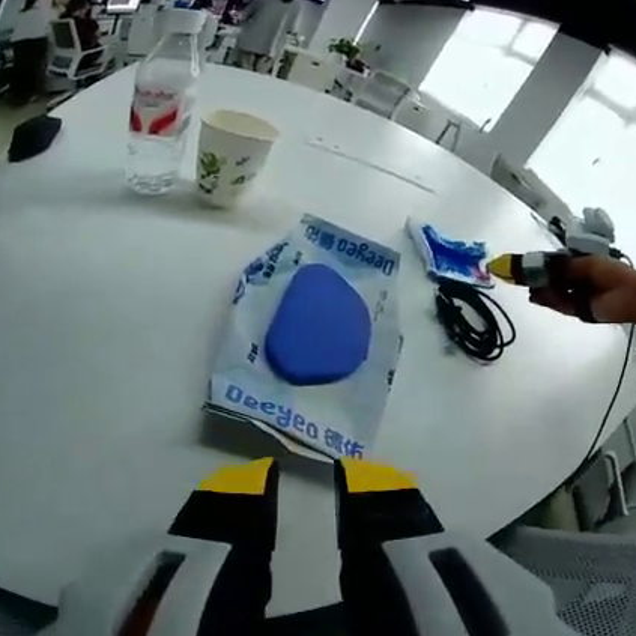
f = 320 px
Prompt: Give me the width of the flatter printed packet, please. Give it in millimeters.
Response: 127 mm

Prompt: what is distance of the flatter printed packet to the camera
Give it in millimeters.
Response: 192 mm

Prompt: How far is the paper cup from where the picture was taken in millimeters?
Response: 223 mm

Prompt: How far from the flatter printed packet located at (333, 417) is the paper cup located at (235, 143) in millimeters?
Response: 219 mm

